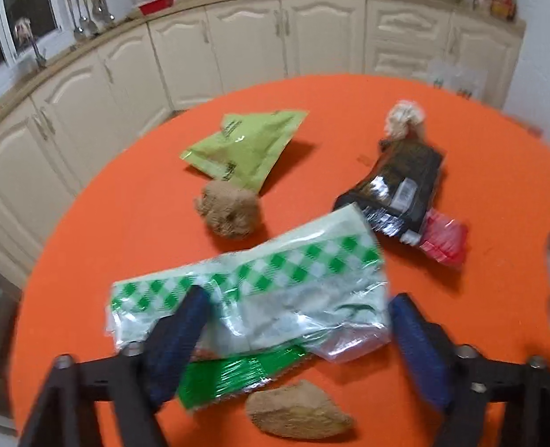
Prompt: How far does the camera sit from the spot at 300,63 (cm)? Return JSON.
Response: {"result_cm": 121.5}

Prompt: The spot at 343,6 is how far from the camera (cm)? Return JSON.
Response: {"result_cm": 90.4}

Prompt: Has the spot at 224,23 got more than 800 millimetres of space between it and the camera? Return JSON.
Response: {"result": true}

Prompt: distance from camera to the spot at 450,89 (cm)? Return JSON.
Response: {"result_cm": 99.4}

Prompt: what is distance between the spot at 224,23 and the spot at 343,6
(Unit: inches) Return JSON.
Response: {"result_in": 24.1}

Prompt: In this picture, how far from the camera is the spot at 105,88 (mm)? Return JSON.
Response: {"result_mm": 971}

